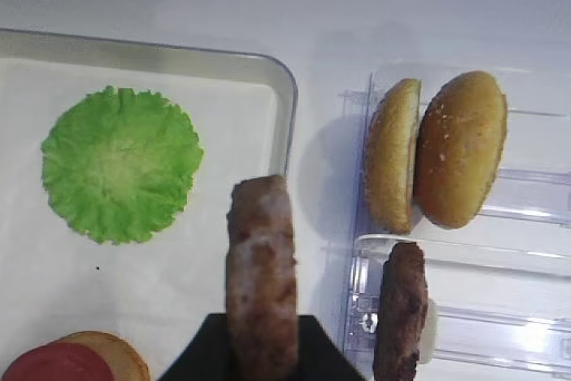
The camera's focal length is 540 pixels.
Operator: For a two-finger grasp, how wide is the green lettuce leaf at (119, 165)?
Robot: ~11.6 cm
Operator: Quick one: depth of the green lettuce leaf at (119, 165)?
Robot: ~39.8 cm
